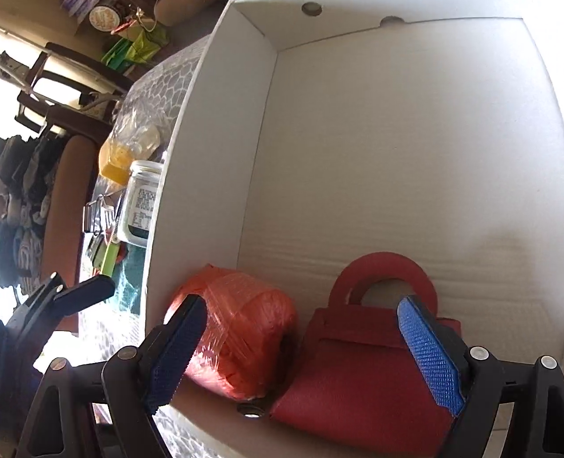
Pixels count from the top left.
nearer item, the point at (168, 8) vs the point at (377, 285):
The point at (377, 285)
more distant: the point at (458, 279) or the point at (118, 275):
The point at (118, 275)
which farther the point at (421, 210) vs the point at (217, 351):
The point at (421, 210)
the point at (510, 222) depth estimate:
14.7 centimetres
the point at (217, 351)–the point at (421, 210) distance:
17.5 centimetres
